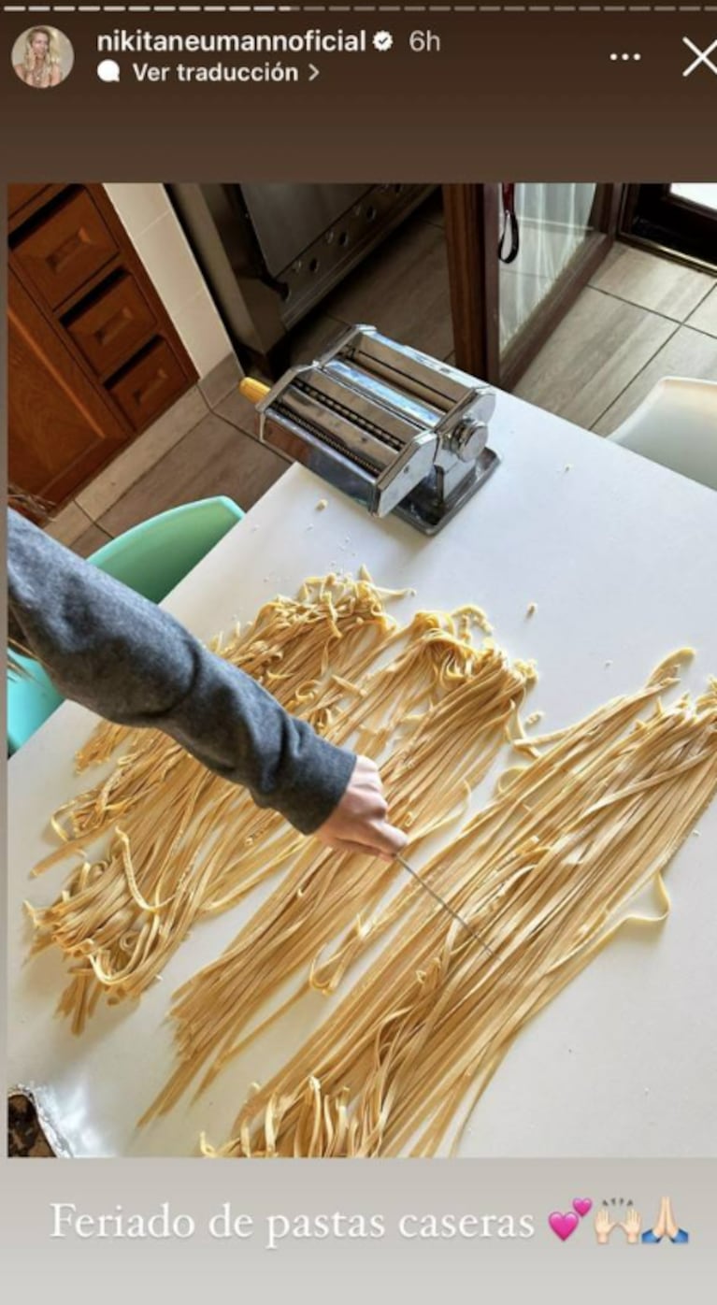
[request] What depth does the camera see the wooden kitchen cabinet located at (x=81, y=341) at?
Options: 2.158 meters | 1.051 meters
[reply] 2.158 meters
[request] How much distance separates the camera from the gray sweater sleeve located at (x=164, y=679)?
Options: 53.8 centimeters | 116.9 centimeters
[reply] 116.9 centimeters
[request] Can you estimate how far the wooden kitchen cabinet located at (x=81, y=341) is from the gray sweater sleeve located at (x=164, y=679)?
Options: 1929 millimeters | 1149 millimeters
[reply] 1149 millimeters
